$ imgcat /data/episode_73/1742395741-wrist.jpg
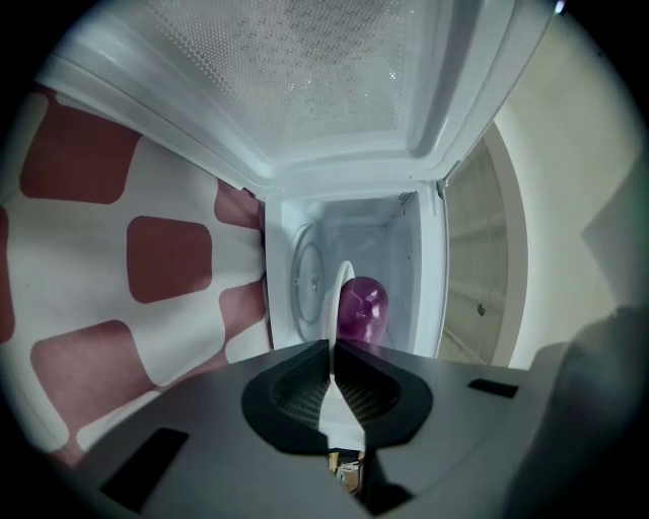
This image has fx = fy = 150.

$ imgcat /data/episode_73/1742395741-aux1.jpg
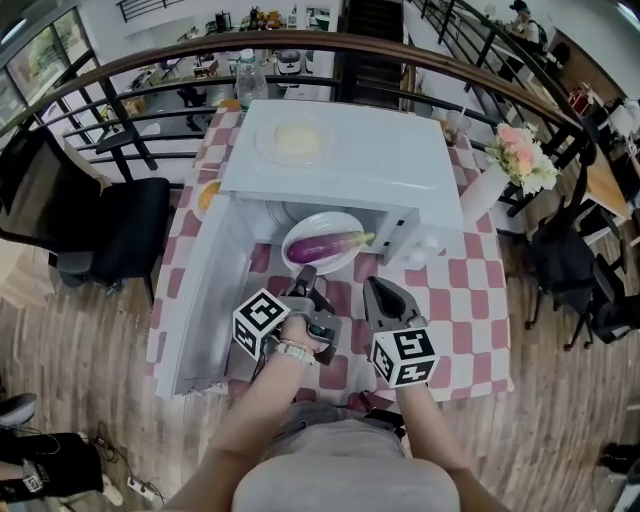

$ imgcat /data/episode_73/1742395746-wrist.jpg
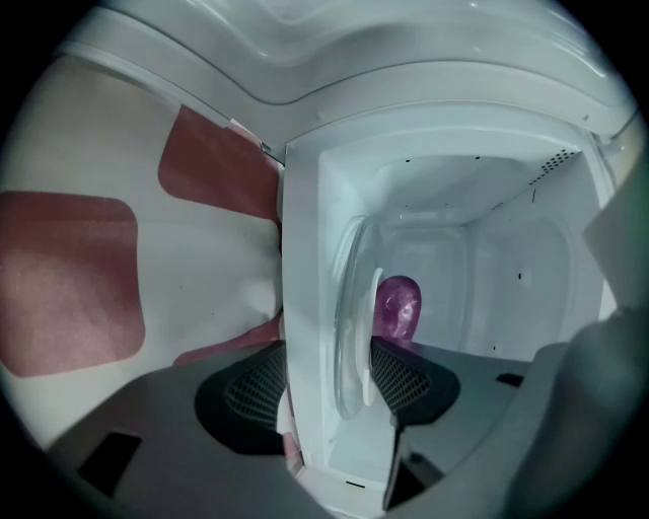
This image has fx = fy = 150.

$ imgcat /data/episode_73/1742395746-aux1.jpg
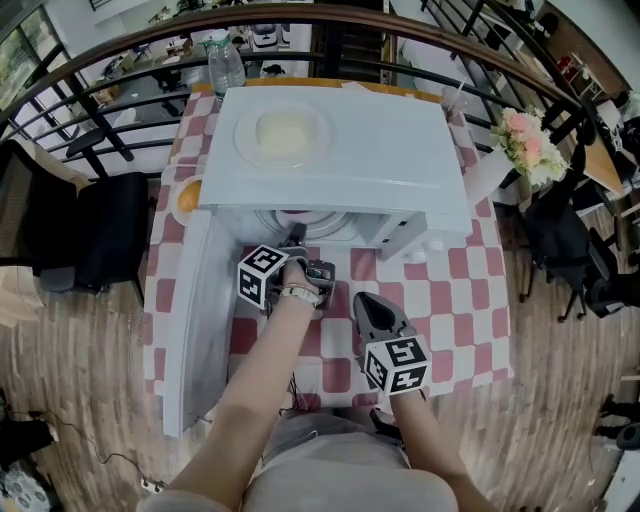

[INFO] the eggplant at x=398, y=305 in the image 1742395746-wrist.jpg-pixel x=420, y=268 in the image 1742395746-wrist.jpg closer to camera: eggplant at x=398, y=305 in the image 1742395746-wrist.jpg
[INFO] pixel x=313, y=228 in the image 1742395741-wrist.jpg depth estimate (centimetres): 31.1
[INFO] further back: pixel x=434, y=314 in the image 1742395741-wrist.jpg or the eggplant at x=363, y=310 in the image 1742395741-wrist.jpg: pixel x=434, y=314 in the image 1742395741-wrist.jpg
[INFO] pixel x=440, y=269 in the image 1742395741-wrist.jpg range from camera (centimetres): 15.7
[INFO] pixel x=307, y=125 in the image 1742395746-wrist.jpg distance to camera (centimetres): 6.5
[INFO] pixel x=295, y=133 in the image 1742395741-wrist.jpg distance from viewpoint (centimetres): 10.4
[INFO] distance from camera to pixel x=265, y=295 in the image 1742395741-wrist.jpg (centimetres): 22.7
